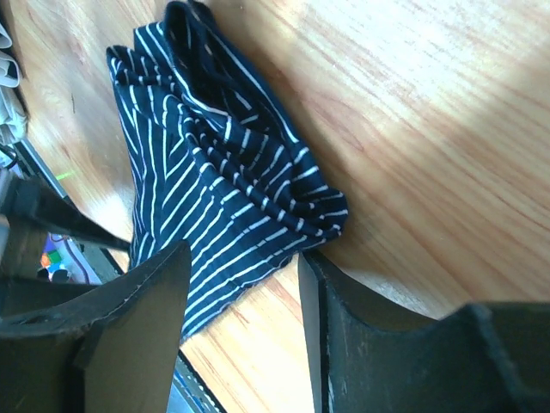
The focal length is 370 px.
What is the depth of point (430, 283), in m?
0.11
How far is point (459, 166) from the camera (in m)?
0.09
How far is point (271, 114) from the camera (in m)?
0.12
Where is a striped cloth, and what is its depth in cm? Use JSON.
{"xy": [235, 195], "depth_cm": 13.1}
